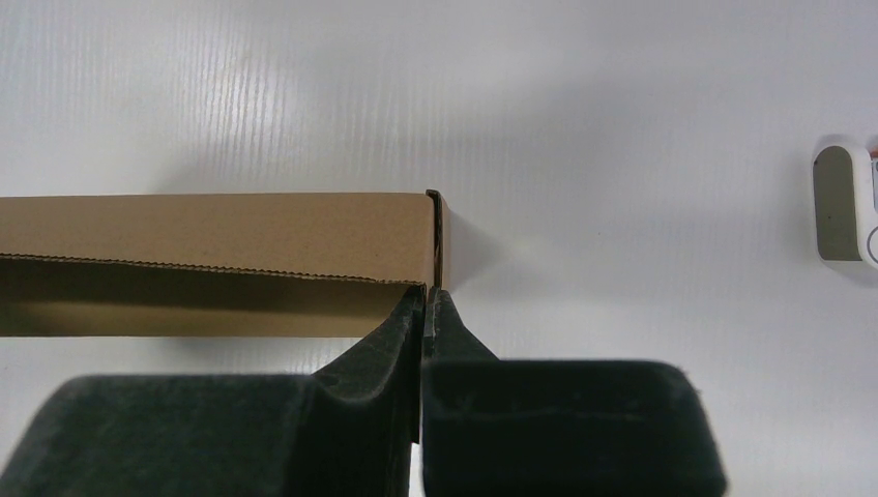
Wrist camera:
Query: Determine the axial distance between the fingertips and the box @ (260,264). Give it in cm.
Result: About 0.7 centimetres
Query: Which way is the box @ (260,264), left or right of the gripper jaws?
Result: Left
